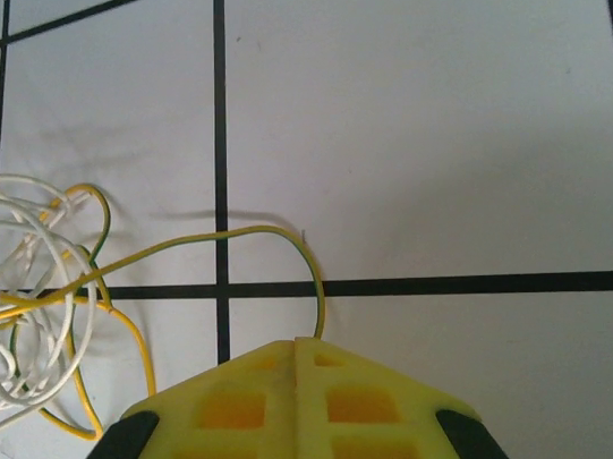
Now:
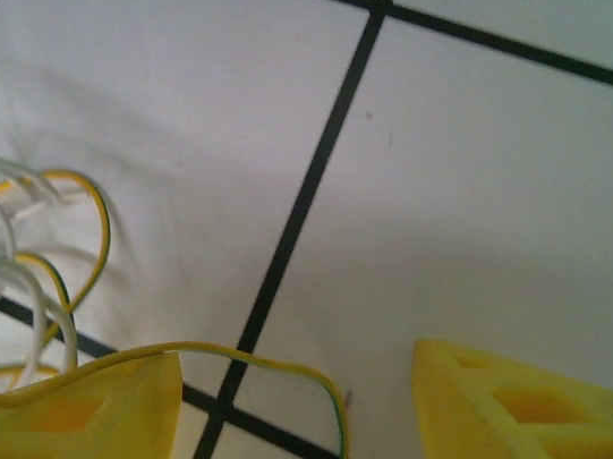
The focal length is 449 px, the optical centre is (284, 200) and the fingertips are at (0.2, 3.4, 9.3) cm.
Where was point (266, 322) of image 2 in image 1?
[228, 211]
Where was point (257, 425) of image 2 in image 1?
[252, 288]
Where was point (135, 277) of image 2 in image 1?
[136, 230]
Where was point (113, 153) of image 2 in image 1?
[97, 159]
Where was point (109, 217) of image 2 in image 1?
[107, 201]
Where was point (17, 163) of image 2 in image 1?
[49, 184]
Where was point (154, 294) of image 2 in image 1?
[151, 234]
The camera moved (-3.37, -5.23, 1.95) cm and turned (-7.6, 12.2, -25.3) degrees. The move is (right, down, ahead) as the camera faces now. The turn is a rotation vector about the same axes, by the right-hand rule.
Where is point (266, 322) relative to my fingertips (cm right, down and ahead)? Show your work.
In image 1: (228, 211)
Lens distortion: small
Corrected for the turn = (228, 211) rotated by (7.6, -12.2, 25.3) degrees = (143, 104)
Disparity in y = 104 - 322 = -218 px
Pixels from centre = 104 - 200 = -96 px
Depth = (focal length * move down - pixels from centre * move ahead) / disparity = (449 * (-5.23) - (-96) * 1.95) / (-218) = (-2348.27 - (-187.2)) / (-218) = -2161.07 / (-218) = 9.9 cm
Right of the camera = (x - centre x) * depth / focal length = (266 - 284) * 9.9 / 449 = -0.4 cm
Down from the camera = (y - centre y) * depth / focal length = (322 - 200) * 9.9 / 449 = 2.7 cm
Offset = (right, down, depth) - fingertips = (-0.4, 2.7, 9.9) - (0.2, 3.4, 9.3) = (-0.6, -0.7, 0.6) cm
Would closing now pinch that exact spot? maybe
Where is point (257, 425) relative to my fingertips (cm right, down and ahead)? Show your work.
In image 1: (252, 288)
Lens distortion: small
Corrected for the turn = (252, 288) rotated by (7.6, -12.2, 25.3) degrees = (134, 188)
Disparity in y = 188 - 425 = -237 px
Pixels from centre = 188 - 200 = -12 px
Depth = (focal length * move down - pixels from centre * move ahead) / disparity = (449 * (-5.23) - (-12) * 1.95) / (-237) = (-2348.27 - (-23.4)) / (-237) = -2324.87 / (-237) = 9.8 cm
Right of the camera = (x - centre x) * depth / focal length = (257 - 284) * 9.8 / 449 = -0.6 cm
Down from the camera = (y - centre y) * depth / focal length = (425 - 200) * 9.8 / 449 = 4.9 cm
Offset = (right, down, depth) - fingertips = (-0.6, 4.9, 9.8) - (0.2, 3.4, 9.3) = (-0.8, 1.5, 0.5) cm
Would closing now pinch that exact spot? maybe
